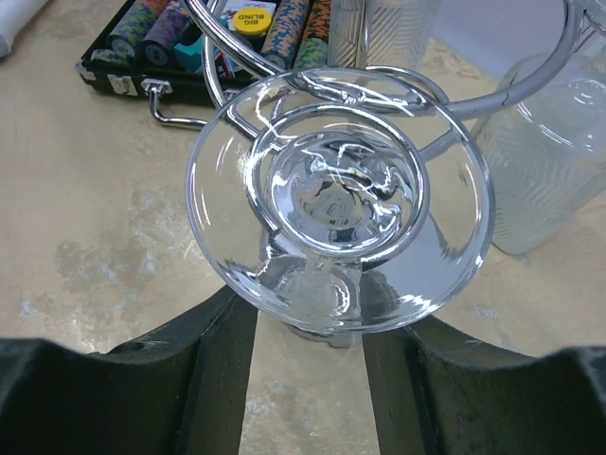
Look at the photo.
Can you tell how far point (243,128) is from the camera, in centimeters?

Maybe 9.0 centimeters.

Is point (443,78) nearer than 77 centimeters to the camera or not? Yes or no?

yes

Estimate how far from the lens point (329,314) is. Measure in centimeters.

It's about 7.4 centimeters away.

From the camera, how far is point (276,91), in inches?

Somewhere near 3.7 inches.

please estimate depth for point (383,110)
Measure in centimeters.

Point (383,110) sits about 9.5 centimeters away.

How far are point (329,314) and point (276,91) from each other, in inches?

It's about 2.3 inches.

